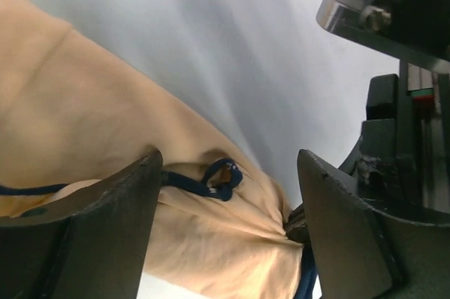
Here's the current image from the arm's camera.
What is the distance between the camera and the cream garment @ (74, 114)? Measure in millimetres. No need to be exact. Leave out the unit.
132
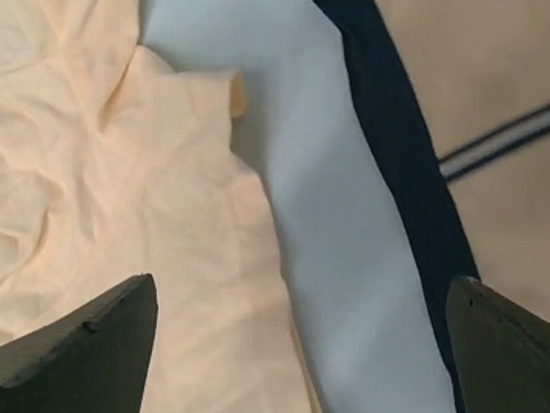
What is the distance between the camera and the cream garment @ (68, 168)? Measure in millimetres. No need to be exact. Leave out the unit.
232
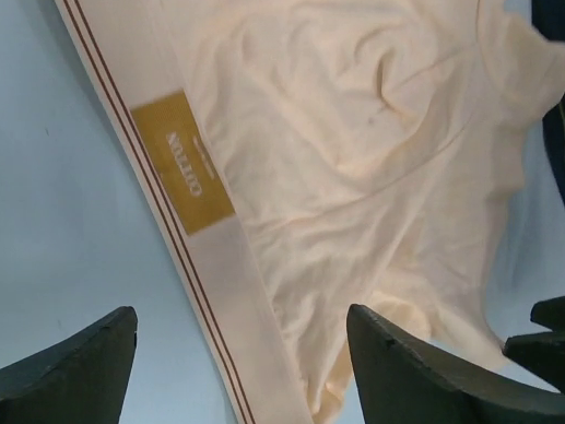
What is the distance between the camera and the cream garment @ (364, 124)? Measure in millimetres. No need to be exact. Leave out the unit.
212
